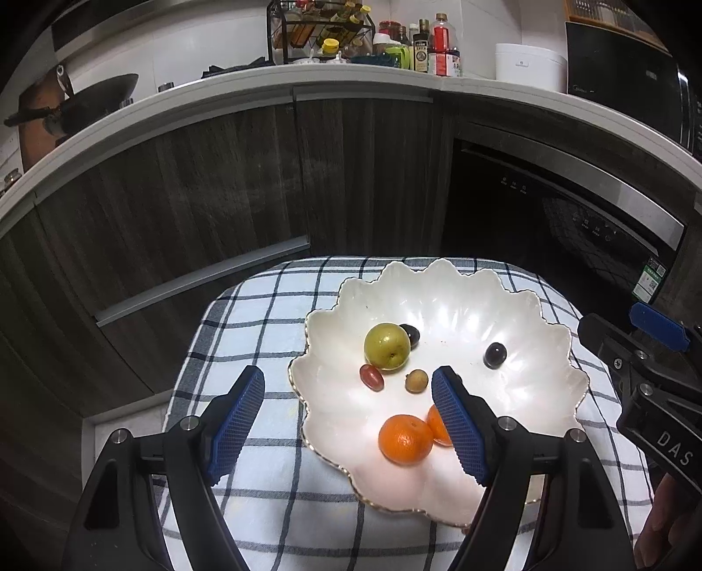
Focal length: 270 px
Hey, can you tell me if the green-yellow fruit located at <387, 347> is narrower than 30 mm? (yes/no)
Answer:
No
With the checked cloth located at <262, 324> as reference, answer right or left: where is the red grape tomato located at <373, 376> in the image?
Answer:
Right
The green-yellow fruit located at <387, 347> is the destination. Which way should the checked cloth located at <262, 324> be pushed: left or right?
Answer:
Right
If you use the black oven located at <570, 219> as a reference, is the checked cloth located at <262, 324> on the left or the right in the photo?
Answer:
Left
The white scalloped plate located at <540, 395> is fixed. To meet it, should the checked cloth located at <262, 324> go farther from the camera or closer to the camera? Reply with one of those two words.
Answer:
Closer
